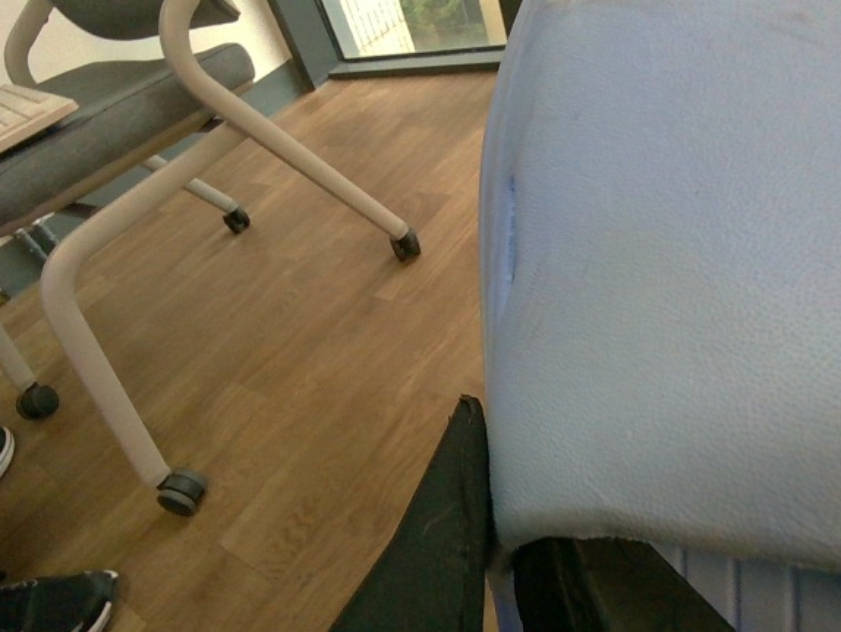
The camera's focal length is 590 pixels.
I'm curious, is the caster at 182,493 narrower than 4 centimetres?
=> Nope
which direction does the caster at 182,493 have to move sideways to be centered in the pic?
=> Right
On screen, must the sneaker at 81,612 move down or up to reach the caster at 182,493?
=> Up
